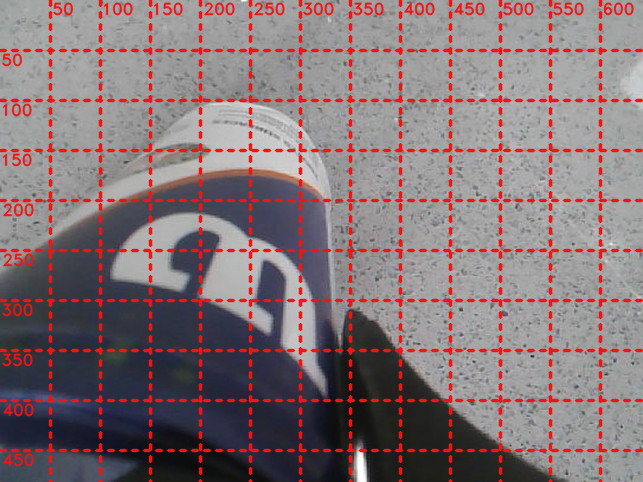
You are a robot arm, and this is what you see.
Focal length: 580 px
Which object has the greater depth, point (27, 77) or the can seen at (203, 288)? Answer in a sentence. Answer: Point (27, 77) is further.
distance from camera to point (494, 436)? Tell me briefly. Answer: About 28.7 centimetres.
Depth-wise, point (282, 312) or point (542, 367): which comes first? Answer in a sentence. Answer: Point (282, 312) is the nearer one.
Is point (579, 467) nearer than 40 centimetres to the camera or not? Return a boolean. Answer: True
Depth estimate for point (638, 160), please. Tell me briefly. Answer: 31.8 centimetres.
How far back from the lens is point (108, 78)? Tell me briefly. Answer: Estimated at 27.7 centimetres.
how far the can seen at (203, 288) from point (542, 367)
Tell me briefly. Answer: 24.5 centimetres or so.
